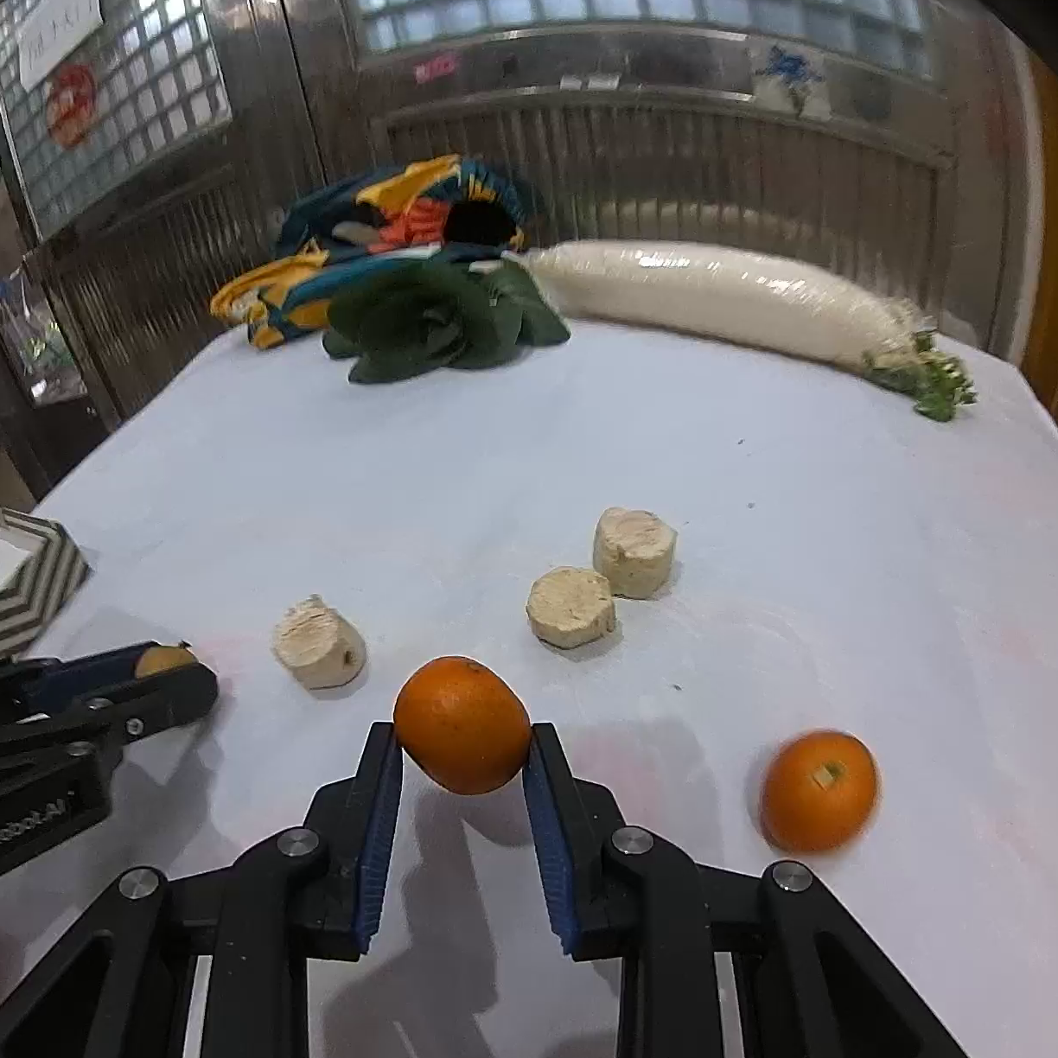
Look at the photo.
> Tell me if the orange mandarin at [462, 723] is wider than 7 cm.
no
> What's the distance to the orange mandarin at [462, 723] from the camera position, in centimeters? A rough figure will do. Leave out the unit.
10
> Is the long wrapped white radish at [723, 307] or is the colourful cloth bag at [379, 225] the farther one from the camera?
colourful cloth bag
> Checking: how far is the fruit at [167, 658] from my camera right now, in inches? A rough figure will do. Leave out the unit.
7
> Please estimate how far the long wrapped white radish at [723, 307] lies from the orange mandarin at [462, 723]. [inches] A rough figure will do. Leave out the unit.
13
